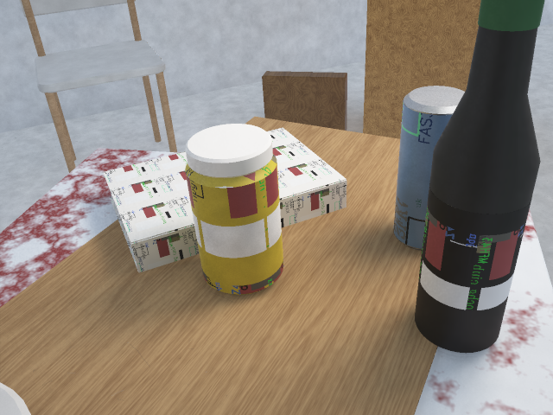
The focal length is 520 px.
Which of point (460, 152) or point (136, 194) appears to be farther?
point (136, 194)

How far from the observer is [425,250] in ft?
1.143

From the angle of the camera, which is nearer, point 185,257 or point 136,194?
point 185,257

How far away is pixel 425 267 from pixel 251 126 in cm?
16.5

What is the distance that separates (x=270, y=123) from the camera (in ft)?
2.346

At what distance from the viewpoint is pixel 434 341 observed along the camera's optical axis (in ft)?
1.213

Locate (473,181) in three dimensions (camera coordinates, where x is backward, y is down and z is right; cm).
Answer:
(-29.4, -1.5, 11.0)

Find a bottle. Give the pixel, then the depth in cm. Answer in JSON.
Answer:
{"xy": [481, 186], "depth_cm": 29.3}

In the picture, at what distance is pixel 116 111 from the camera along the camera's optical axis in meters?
2.772

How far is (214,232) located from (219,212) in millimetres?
20

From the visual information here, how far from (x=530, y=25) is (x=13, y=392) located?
35.5 centimetres

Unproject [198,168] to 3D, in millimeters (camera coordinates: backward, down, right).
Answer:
(-368, -28, -55)

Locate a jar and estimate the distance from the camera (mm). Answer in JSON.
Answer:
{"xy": [236, 207], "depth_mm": 374}

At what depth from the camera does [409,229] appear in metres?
0.452

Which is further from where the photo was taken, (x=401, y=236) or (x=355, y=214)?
(x=355, y=214)

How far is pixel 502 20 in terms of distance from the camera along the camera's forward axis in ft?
0.852

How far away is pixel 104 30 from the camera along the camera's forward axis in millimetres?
2574

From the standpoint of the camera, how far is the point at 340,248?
0.471 metres

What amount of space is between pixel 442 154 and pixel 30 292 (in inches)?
13.81
